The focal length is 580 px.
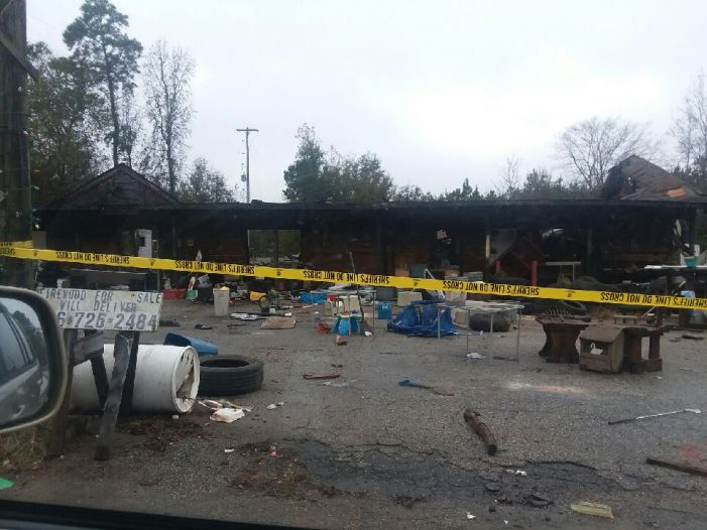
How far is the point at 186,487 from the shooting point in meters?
4.07

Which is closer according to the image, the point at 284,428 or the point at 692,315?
the point at 284,428

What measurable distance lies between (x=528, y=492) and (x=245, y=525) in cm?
231

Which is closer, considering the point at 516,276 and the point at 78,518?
the point at 78,518

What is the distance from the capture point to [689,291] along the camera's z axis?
42.5 ft

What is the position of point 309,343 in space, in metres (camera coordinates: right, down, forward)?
(-0.79, 1.40, 10.27)

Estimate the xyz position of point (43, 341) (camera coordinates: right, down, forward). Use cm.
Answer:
(-119, 29, 221)

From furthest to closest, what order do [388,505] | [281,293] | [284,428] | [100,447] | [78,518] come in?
[281,293]
[284,428]
[100,447]
[388,505]
[78,518]

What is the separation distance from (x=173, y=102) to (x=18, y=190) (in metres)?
32.1

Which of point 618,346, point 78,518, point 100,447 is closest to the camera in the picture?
point 78,518

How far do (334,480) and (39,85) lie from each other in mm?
26574

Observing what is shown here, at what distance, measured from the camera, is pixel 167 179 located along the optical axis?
1465 inches

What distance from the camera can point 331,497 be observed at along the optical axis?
3916mm

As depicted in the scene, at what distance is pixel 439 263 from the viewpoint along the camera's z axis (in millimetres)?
21203

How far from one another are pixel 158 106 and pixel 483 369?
3181cm

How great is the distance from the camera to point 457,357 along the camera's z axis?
8.97 metres

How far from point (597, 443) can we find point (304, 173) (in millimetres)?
39663

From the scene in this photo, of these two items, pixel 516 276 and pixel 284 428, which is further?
pixel 516 276

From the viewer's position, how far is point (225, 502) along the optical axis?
12.6 feet

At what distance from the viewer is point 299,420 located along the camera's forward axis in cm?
561

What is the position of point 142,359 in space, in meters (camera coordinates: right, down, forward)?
(-2.02, 0.90, 5.51)

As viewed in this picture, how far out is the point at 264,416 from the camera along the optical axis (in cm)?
573

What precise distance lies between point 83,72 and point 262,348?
83.1 ft
